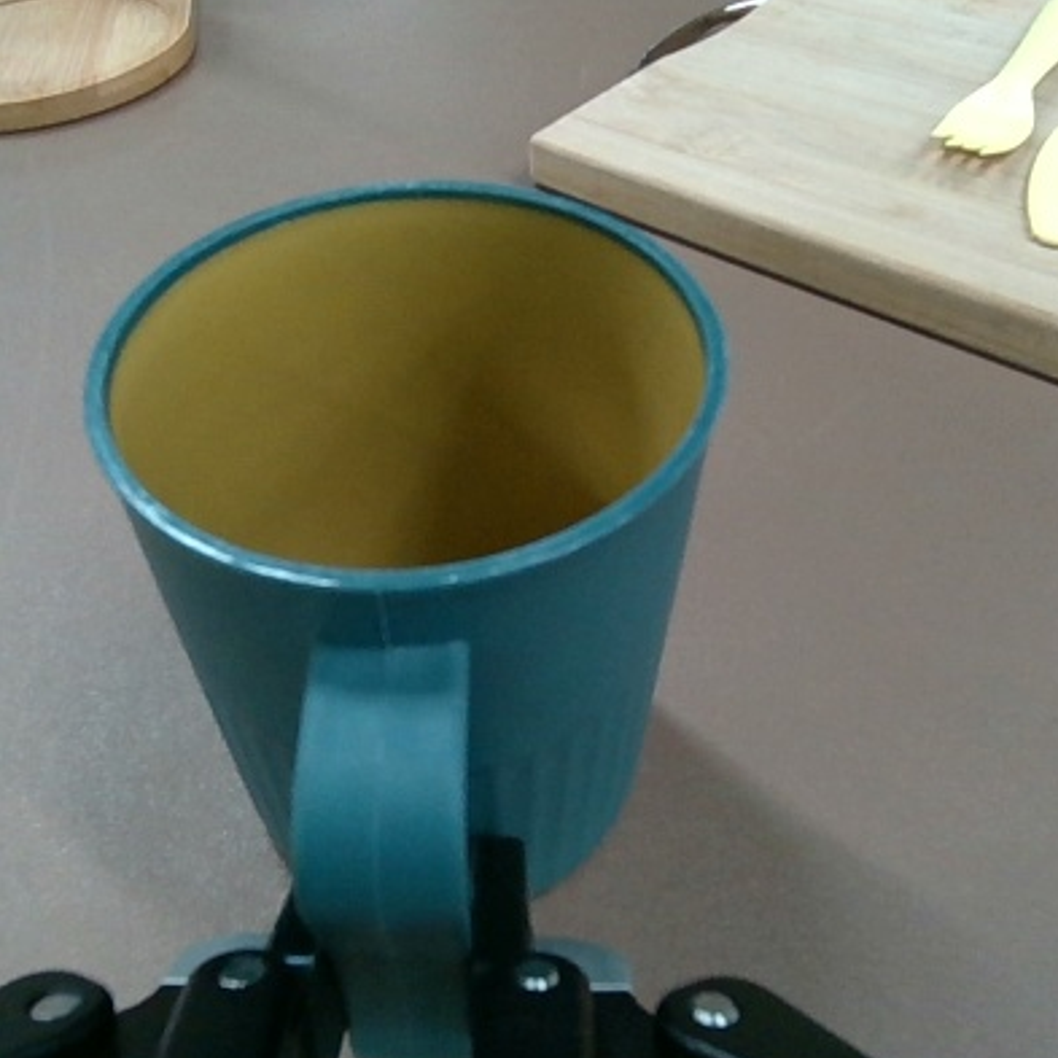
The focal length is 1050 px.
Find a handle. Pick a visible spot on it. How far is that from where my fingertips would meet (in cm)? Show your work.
Where the fingertips would meet: pixel (414, 938), depth ≈ 16.4 cm
Handle: pixel (378, 787), depth ≈ 10.3 cm
Forward = object depth - fingertip depth = 10.3 - 16.4 = -6.1 cm
Right of the fingertips ≈ 0.0 cm
Down from the fingertips ≈ -3.8 cm
Straight-line distance = sqrt(forward^2 + right^2 + down^2) = sqrt((-6.1)^2 + 0.0^2 + (-3.8)^2) = 7.2 cm
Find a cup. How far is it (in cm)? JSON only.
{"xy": [402, 418], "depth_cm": 17.5}
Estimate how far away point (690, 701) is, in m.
0.21
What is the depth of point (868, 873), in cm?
18.4
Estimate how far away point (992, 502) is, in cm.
24.4
